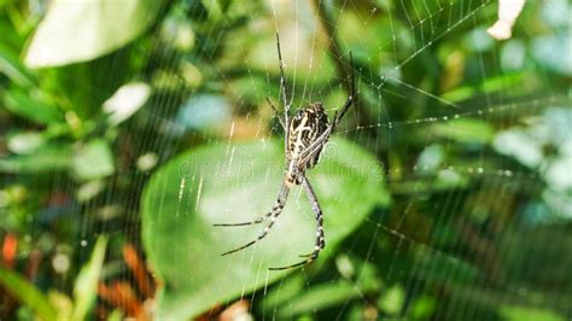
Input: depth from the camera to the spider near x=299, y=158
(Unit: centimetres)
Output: 24.8 centimetres
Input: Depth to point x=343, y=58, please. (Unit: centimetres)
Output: 22.6 centimetres
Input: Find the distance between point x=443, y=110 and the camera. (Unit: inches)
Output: 9.8 inches
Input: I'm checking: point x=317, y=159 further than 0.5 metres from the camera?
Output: no
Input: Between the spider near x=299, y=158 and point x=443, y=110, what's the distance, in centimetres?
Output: 3.6 centimetres
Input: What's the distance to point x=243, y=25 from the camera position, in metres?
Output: 0.247 metres
